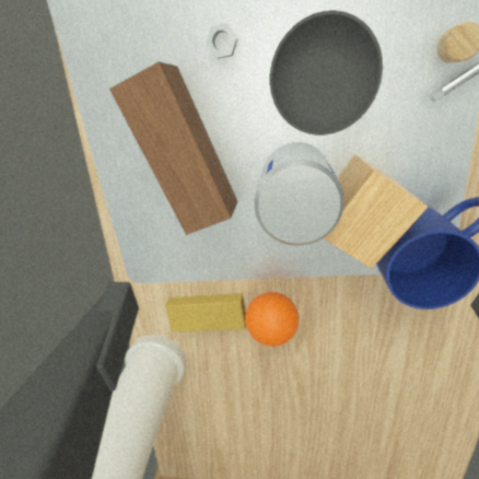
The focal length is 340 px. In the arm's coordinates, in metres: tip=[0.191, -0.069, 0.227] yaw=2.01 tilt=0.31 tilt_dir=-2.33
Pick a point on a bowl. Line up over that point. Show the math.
Bowl: pixel (326, 72)
Spot straight below the gripper: (294, 170)
Error right in the picture: about 0.028 m
Error up in the picture: about 0.072 m
Picture right, in the arm's axes = (cos(yaw), sin(yaw)) = (cos(2.01), sin(2.01)) = (-0.425, 0.905)
Picture up, in the arm's axes = (-sin(yaw), cos(yaw)) = (-0.905, -0.425)
Move = error right * picture right + error up * picture up = 0.028 * (-0.425, 0.905) + 0.072 * (-0.905, -0.425) = (-0.077, -0.005) m
Goal = tip + move = (0.191, -0.069) + (-0.077, -0.005) = (0.114, -0.074) m
Length of the move = sqrt((-0.077)^2 + (-0.005)^2) = 0.077 m
Lined up before the move (within 0.02 m)? 0.077 >= 0.02, so no
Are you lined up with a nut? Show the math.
Nut: pixel (212, 41)
Spot straight below the gripper: (294, 170)
Error right in the picture: about -0.080 m
Error up in the picture: about 0.100 m
Picture right, in the arm's axes = (cos(yaw), sin(yaw)) = (cos(2.01), sin(2.01)) = (-0.425, 0.905)
Picture up, in the arm's axes = (-sin(yaw), cos(yaw)) = (-0.905, -0.425)
Move = error right * picture right + error up * picture up = -0.080 * (-0.425, 0.905) + 0.100 * (-0.905, -0.425) = (-0.057, -0.115) m
Goal = tip + move = (0.191, -0.069) + (-0.057, -0.115) = (0.134, -0.184) m
Length of the move = sqrt((-0.057)^2 + (-0.115)^2) = 0.128 m
Lined up (within 0.02 m)? 0.128 >= 0.02, so no
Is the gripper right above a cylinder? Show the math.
Cylinder: pixel (460, 43)
Spot straight below the gripper: (294, 170)
Error right in the picture: about 0.137 m
Error up in the picture: about 0.092 m
Picture right, in the arm's axes = (cos(yaw), sin(yaw)) = (cos(2.01), sin(2.01)) = (-0.425, 0.905)
Picture up, in the arm's axes = (-sin(yaw), cos(yaw)) = (-0.905, -0.425)
Move = error right * picture right + error up * picture up = 0.137 * (-0.425, 0.905) + 0.092 * (-0.905, -0.425) = (-0.141, 0.085) m
Goal = tip + move = (0.191, -0.069) + (-0.141, 0.085) = (0.050, 0.016) m
Length of the move = sqrt((-0.141)^2 + 0.085^2) = 0.165 m
Lined up (within 0.02 m)? 0.165 >= 0.02, so no
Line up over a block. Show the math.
Block: pixel (372, 212)
Spot straight below the gripper: (294, 170)
Error right in the picture: about 0.070 m
Error up in the picture: about -0.039 m
Picture right, in the arm's axes = (cos(yaw), sin(yaw)) = (cos(2.01), sin(2.01)) = (-0.425, 0.905)
Picture up, in the arm's axes = (-sin(yaw), cos(yaw)) = (-0.905, -0.425)
Move = error right * picture right + error up * picture up = 0.070 * (-0.425, 0.905) + (-0.039) * (-0.905, -0.425) = (0.006, 0.080) m
Goal = tip + move = (0.191, -0.069) + (0.006, 0.080) = (0.197, 0.011) m
Length of the move = sqrt(0.006^2 + 0.080^2) = 0.080 m
Lined up before the move (within 0.02 m)? 0.080 >= 0.02, so no
